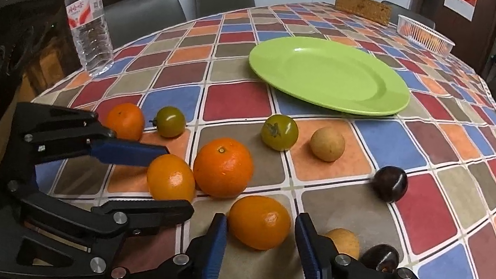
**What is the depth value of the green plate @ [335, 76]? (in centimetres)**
26.2 cm

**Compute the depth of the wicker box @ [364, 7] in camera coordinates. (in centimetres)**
67.3 cm

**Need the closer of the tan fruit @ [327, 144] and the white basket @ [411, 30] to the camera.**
the tan fruit

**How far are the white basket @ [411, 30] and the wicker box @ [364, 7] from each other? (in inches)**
9.3 in

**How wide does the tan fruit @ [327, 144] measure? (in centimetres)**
2.7 cm

